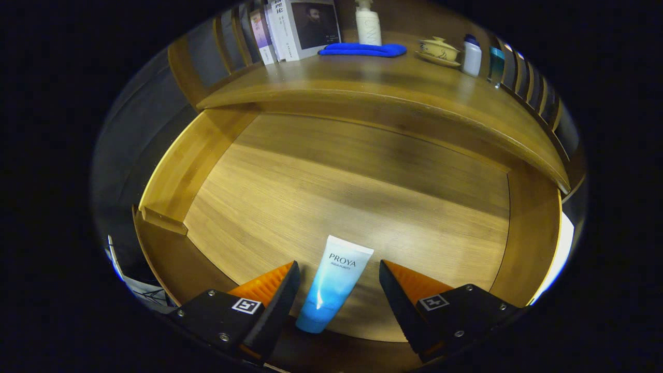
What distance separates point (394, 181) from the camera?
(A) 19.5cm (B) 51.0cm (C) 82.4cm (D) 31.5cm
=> (A) 19.5cm
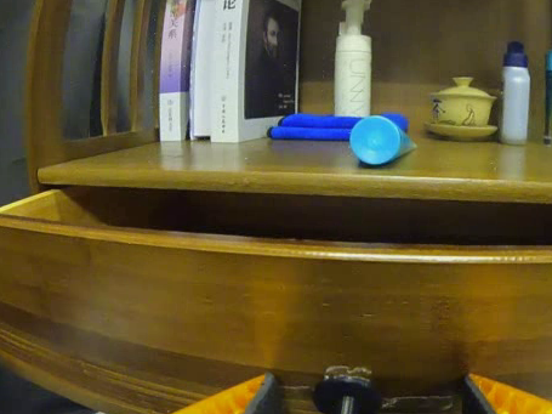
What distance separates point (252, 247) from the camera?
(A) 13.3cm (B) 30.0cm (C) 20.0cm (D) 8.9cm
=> (A) 13.3cm
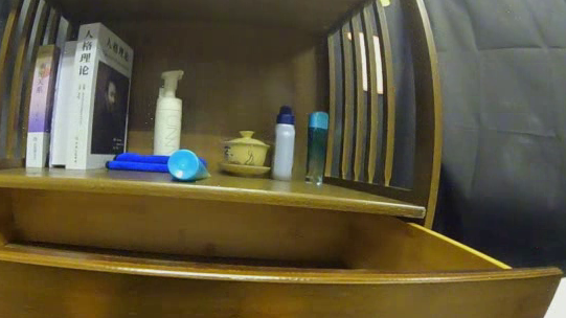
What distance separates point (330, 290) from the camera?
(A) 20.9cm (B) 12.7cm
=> (B) 12.7cm
